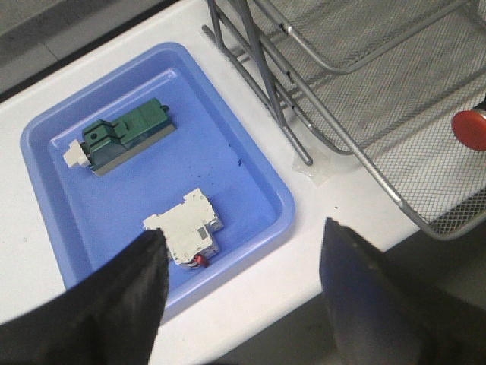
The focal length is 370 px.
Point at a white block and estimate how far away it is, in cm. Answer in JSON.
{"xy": [186, 226], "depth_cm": 39.6}
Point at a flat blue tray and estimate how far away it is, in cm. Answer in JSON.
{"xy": [277, 201], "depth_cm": 40.6}
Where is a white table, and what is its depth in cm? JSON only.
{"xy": [250, 285], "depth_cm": 39.3}
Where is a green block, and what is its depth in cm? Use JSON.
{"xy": [125, 136], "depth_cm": 47.0}
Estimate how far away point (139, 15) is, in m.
0.604
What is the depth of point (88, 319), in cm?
6.9
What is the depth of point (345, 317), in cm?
9.9
